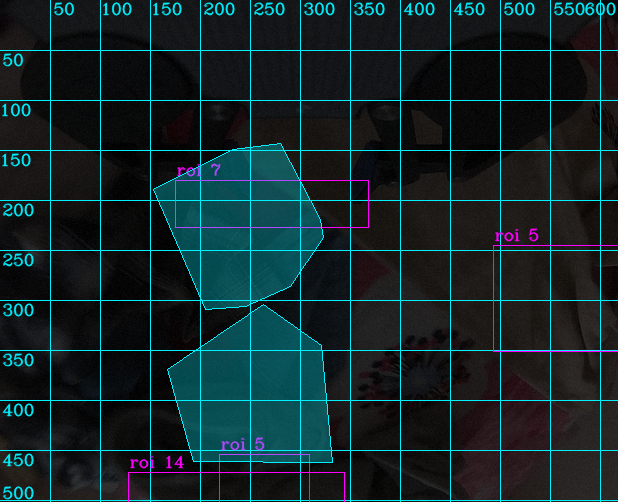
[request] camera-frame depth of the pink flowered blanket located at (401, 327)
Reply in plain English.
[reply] About 21.9 cm.
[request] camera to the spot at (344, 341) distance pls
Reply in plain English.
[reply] That's 21.9 cm.
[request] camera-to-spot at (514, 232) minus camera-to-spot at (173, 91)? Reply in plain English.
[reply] The spot at (514, 232) sits 14.2 cm further back.
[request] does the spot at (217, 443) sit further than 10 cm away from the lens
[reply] yes
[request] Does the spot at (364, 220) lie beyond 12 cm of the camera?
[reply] yes
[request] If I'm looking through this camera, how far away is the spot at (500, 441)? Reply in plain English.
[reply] Roughly 33.6 cm.
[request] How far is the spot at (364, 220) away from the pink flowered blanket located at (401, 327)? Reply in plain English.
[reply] That's roughly 10.0 cm.
